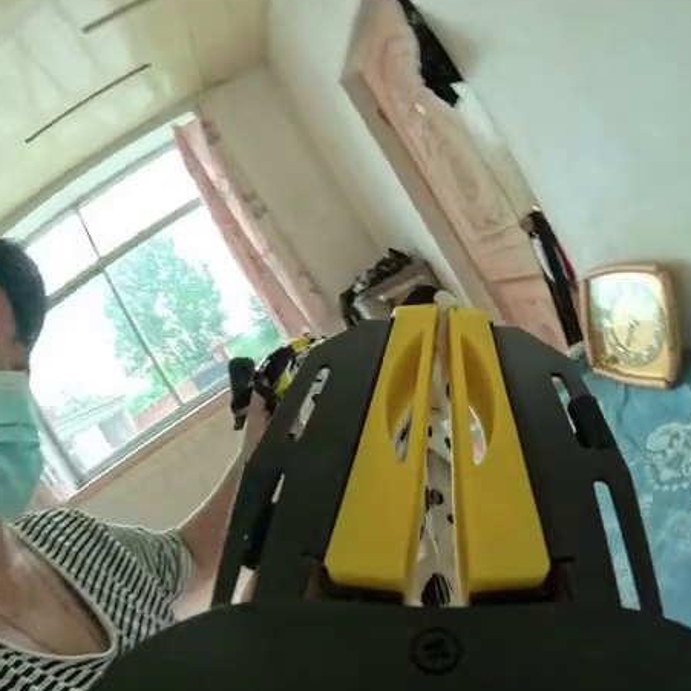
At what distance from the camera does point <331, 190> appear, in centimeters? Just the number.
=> 331.7
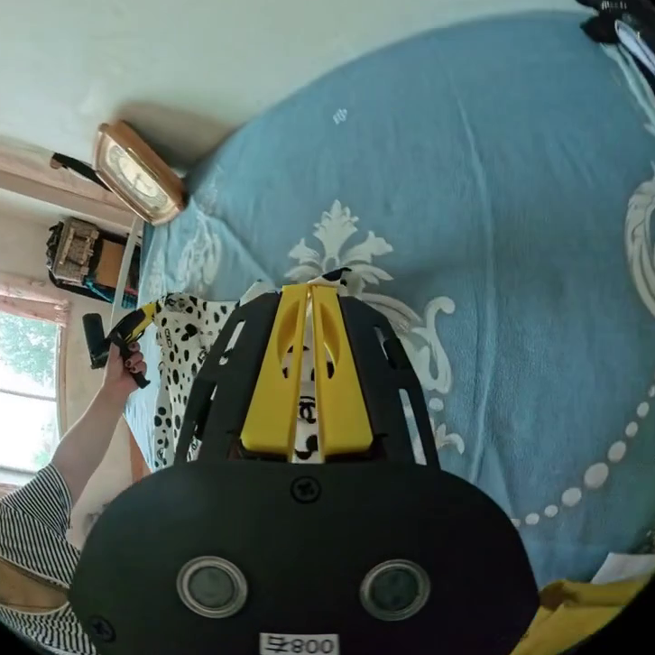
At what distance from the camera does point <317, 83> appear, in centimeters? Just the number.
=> 28.0
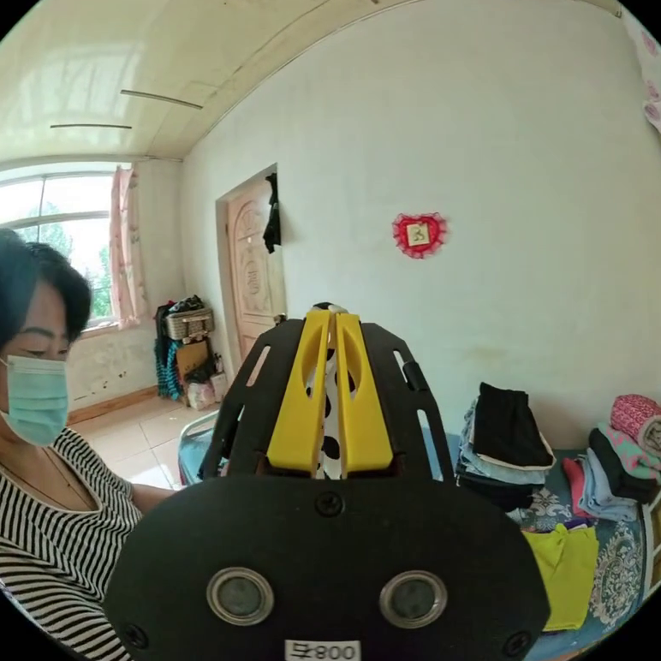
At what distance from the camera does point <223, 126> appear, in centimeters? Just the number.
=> 188.2
